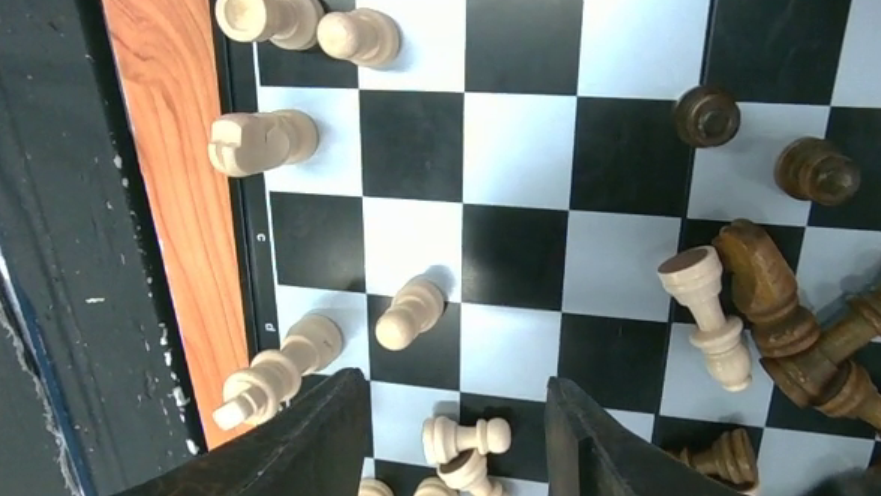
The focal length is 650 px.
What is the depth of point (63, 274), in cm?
25.6
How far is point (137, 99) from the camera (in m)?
0.221
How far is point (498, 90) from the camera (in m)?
0.179
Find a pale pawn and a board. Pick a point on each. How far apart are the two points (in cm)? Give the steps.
Pale pawn: pixel (689, 271), depth ≈ 17.0 cm
Board: pixel (505, 177), depth ≈ 18.7 cm
Gap across the image ≈ 5.6 cm
Depth gap = 18.7 − 17.0 = 1.7 cm
Total distance = √(gap across the image² + depth gap²) = √(5.6² + 1.7²) = 5.9 cm
